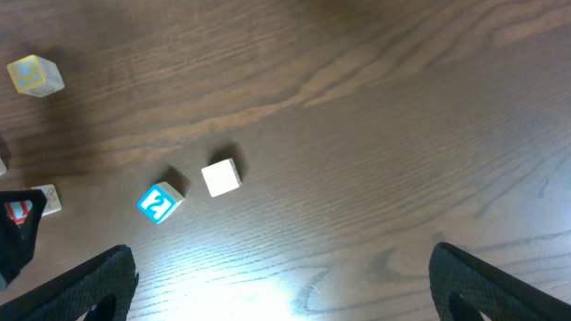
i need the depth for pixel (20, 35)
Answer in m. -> 0.317
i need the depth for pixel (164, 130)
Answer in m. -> 0.329
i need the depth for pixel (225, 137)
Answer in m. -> 0.332
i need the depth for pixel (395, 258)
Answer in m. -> 0.347
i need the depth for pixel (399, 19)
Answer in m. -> 0.338
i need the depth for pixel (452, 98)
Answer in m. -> 0.344
